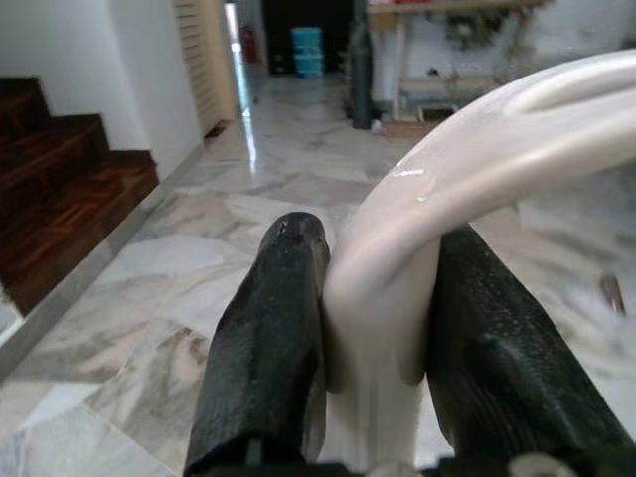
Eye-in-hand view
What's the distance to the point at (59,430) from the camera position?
Somewhere near 0.911 m.
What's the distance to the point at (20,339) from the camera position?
Somewhere near 1.081 m.
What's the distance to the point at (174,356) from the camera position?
Somewhere near 1.072 m.
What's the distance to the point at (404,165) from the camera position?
Somewhere near 0.063 m.
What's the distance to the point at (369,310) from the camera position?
Somewhere near 0.063 m.
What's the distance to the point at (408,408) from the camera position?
Somewhere near 0.084 m.
